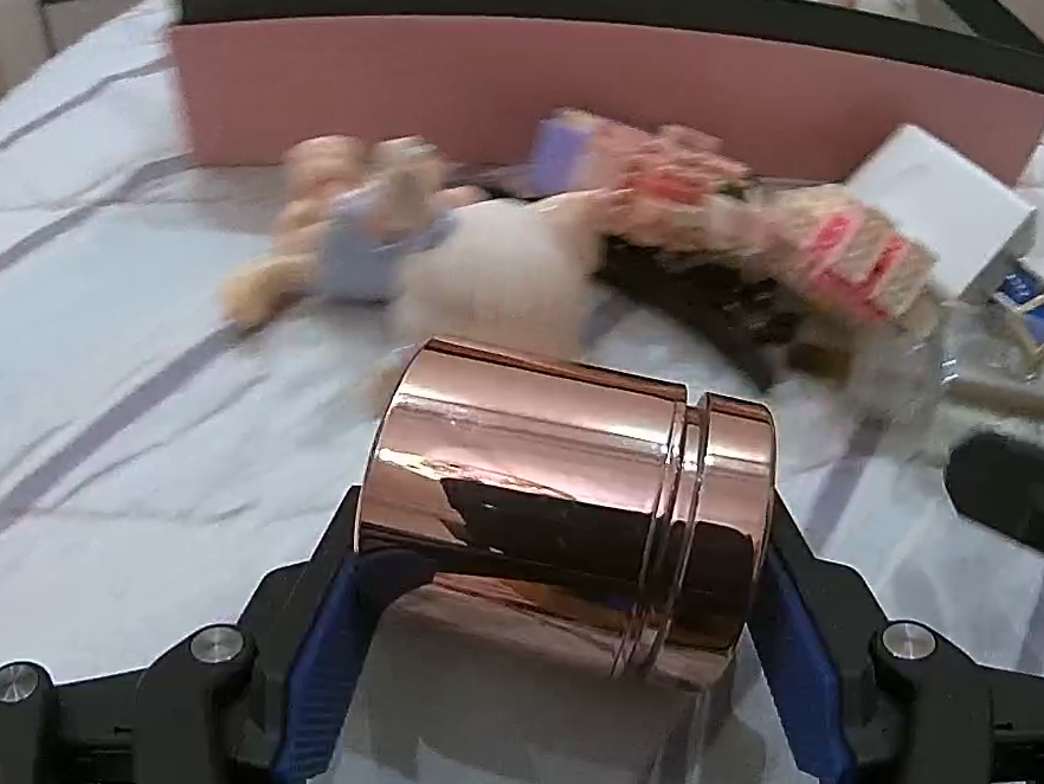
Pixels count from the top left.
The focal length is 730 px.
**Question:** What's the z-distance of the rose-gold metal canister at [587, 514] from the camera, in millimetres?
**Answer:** About 91 mm.

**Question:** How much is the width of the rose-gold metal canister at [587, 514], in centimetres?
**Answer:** Best guess: 5 cm.

